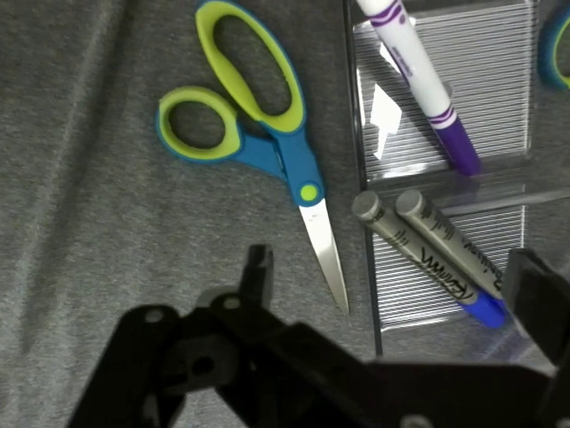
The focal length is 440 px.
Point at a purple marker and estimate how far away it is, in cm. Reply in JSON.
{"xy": [423, 84], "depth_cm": 21.0}
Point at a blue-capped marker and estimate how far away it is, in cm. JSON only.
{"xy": [373, 213], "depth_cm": 19.9}
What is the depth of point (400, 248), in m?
0.222
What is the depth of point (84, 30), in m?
0.226
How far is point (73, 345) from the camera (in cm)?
28.7
